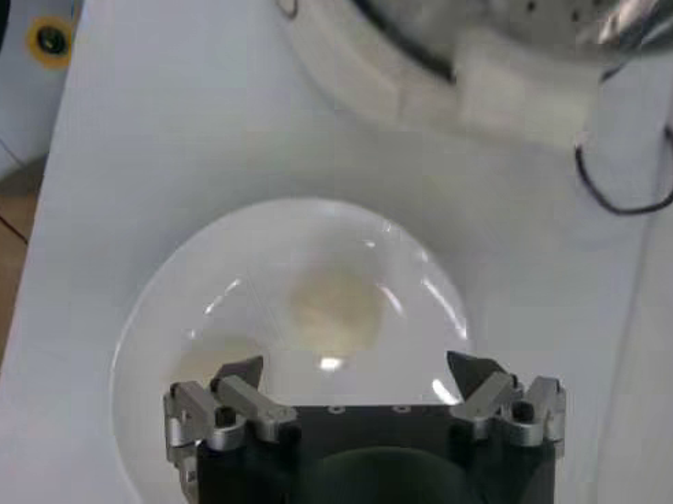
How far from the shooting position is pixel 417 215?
1.406 feet

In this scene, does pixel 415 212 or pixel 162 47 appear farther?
pixel 415 212

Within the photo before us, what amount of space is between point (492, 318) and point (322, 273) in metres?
0.183

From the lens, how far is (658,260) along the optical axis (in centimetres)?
49.5

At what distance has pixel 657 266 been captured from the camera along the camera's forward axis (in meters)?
0.495

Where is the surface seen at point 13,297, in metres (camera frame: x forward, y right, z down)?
(1.011, -0.731, 0.104)

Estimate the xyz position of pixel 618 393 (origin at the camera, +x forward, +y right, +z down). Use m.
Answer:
(0.492, 0.313, 0.157)

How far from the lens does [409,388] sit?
0.420m

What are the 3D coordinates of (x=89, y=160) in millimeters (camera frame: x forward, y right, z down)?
(356, -195, -72)

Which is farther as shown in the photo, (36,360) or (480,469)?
(36,360)

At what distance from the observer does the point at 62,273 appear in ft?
1.155

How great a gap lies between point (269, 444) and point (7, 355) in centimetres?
30.4

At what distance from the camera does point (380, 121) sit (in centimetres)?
41.8

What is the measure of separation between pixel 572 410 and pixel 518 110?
38.1cm

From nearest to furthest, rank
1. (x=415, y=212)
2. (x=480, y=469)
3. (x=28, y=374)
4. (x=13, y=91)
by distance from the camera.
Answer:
(x=480, y=469) < (x=28, y=374) < (x=415, y=212) < (x=13, y=91)

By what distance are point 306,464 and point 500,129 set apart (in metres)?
0.187

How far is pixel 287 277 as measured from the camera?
390mm

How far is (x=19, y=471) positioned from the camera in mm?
346

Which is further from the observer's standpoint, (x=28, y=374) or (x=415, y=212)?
(x=415, y=212)

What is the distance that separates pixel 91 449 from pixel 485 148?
44.2 cm

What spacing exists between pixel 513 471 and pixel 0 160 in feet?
3.116

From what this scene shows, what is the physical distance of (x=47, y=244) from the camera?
34.9 cm

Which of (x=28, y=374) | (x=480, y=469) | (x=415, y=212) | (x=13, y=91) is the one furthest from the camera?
(x=13, y=91)
